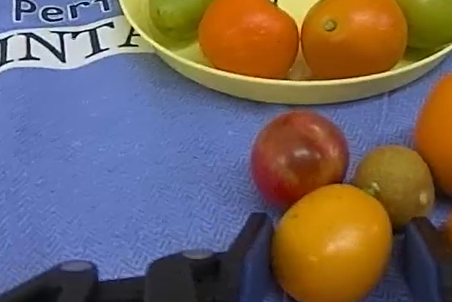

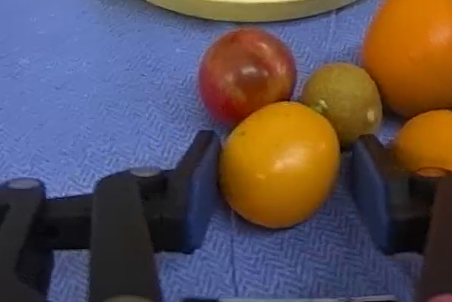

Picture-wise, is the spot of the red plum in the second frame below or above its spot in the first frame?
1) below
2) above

2) above

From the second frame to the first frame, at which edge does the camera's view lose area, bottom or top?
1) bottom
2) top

1) bottom

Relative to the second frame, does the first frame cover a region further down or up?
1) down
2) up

2) up

